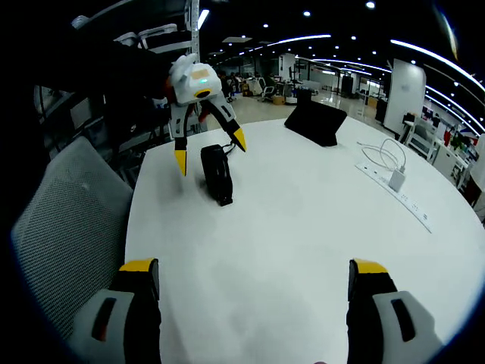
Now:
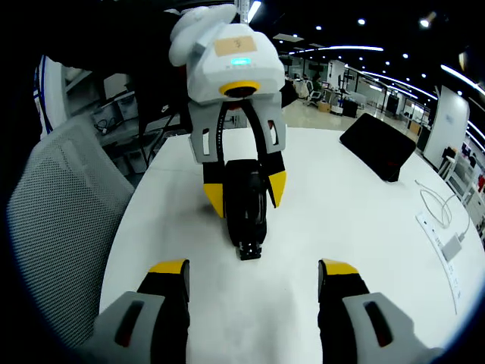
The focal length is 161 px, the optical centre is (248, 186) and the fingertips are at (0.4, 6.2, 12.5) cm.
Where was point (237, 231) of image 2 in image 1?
[214, 188]
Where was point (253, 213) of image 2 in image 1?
[222, 171]
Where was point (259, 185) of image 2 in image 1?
[223, 157]
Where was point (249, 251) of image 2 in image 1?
[225, 198]
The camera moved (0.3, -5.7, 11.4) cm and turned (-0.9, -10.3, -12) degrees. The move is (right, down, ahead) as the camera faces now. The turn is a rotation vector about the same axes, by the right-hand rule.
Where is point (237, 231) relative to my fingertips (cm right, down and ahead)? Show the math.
Same point in image 1: (214, 188)
Lens distortion: small
Corrected for the turn = (214, 188) rotated by (0.9, 10.3, 12) degrees = (244, 181)
Shift in y = 181 - 231 = -50 px
Pixels from centre = 181 - 186 = -5 px
Depth = (focal length * move down - pixels from centre * move ahead) / shift = (161 * (-5.7) - (-5) * 11.4) / (-50) = (-917.7 - (-57)) / (-50) = -860.7 / (-50) = 17.2 cm
Right of the camera ~ -1.2 cm
Down from the camera ~ 5.0 cm
From the fingertips = (right, down, depth) - fingertips = (-1.2, 5.0, 17.2) - (0.4, 6.2, 12.5) = (-1.6, -1.2, 4.7) cm
Is that point where the fingertips would close? no
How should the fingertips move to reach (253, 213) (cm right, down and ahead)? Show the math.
Same point in image 1: (222, 171)
Lens distortion: small
Corrected for the turn = (222, 171) rotated by (0.9, 10.3, 12) degrees = (255, 167)
Shift in y = 167 - 213 = -46 px
Pixels from centre = 167 - 186 = -19 px
Depth = (focal length * move down - pixels from centre * move ahead) / shift = (161 * (-5.7) - (-19) * 11.4) / (-46) = (-917.7 - (-216.6)) / (-46) = -701.1 / (-46) = 15.2 cm
Right of the camera = (x - centre x) * depth / focal length = (253 - 248) * 15.2 / 161 = 0.5 cm
Down from the camera = (y - centre y) * depth / focal length = (213 - 186) * 15.2 / 161 = 2.5 cm
From the fingertips = (right, down, depth) - fingertips = (0.5, 2.5, 15.2) - (0.4, 6.2, 12.5) = (0.1, -3.7, 2.7) cm
Is that point where the fingertips would close? no
